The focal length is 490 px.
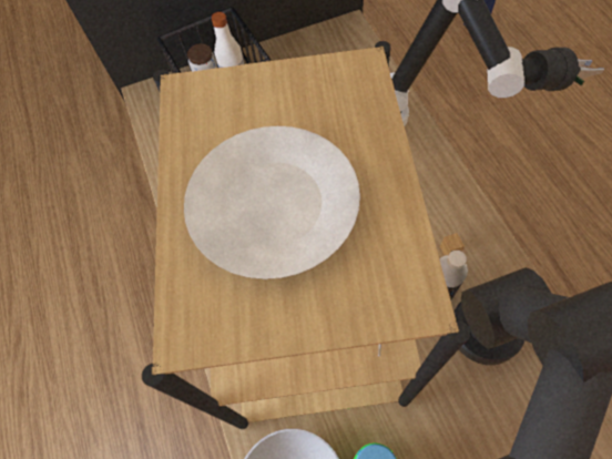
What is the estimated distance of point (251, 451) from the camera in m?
0.82

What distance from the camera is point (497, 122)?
208.5 centimetres

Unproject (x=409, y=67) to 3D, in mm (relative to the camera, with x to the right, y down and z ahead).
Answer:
(214, -335, 998)

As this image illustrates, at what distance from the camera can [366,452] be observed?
740 mm

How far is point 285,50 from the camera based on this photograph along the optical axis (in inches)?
51.47

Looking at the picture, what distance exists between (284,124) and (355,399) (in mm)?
540

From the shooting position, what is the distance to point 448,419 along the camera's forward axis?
866mm

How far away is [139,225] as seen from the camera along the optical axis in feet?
6.47

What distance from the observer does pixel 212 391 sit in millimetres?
684

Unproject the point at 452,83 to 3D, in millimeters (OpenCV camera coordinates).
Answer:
(669, -664, 2200)

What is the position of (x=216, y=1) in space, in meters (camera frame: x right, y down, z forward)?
(-0.215, -0.550, 1.177)

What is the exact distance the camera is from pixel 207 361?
1.540 feet

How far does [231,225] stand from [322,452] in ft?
1.65

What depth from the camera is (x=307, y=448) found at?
845 millimetres
